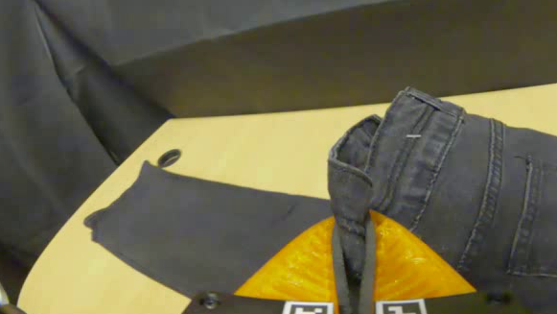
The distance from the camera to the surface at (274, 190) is 40.3 cm.
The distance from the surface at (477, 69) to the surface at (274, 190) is 42.8 cm.
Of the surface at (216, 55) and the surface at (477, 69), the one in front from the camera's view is the surface at (477, 69).
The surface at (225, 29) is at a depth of 55.1 cm.
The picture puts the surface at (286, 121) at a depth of 57.2 cm.
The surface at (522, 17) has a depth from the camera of 34.3 cm.
